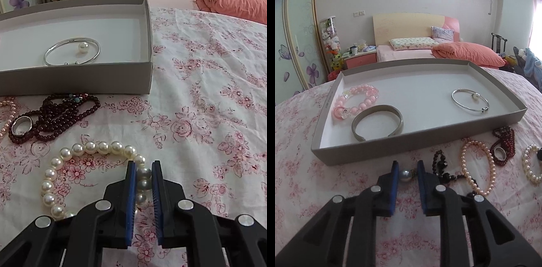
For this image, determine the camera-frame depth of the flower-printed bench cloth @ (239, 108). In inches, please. About 6.4 inches.
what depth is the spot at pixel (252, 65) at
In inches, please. About 8.1 inches.
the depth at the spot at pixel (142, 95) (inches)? About 6.8 inches.
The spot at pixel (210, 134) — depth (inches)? About 5.8 inches.
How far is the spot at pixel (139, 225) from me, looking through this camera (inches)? About 4.3 inches.
